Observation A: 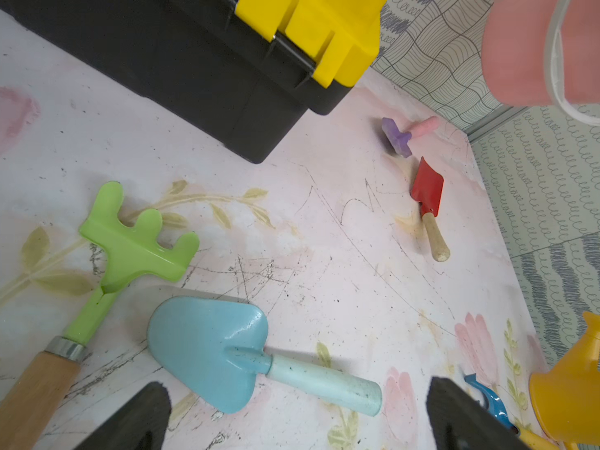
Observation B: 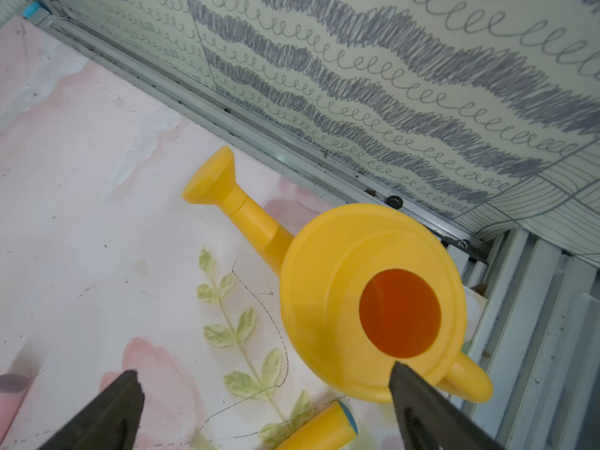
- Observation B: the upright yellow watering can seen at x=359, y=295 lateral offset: right by 51mm
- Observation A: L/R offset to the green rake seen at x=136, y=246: left by 115mm
